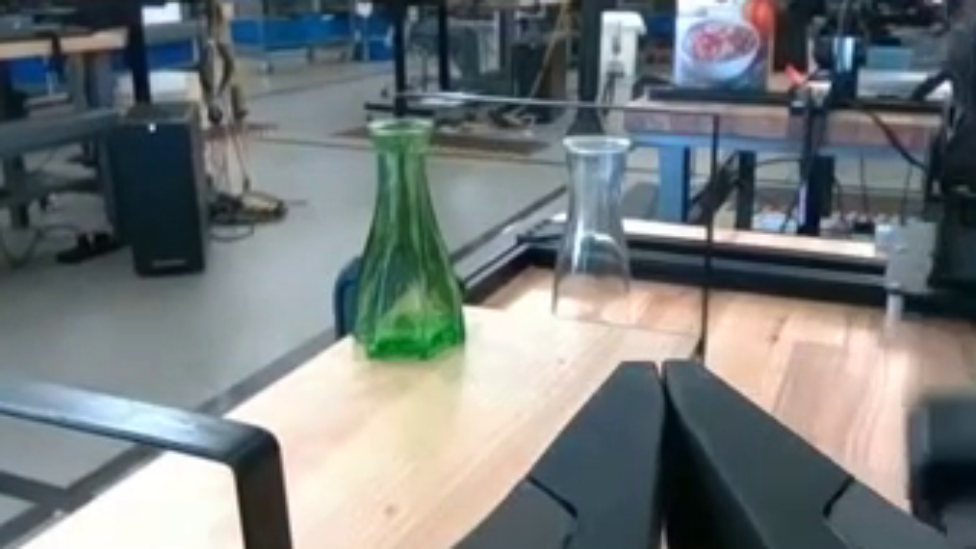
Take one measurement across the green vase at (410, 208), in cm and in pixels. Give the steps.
Real size ≈ 13.4 cm
Endpoints: (410, 119), (410, 359)
Size in pixels = 359 - 119 = 240 px
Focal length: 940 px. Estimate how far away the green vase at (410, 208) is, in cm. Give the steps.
Distance from the camera = focal length × real size / size in pixels = 940 × 13.4 / 240 = 52.5 cm
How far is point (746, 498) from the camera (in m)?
0.072
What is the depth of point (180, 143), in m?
3.503
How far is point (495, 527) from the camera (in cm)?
6.6
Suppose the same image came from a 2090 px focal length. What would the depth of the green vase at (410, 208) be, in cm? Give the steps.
Distance from the camera = focal length × real size / size in pixels = 2090 × 13.4 / 240 = 116.7 cm
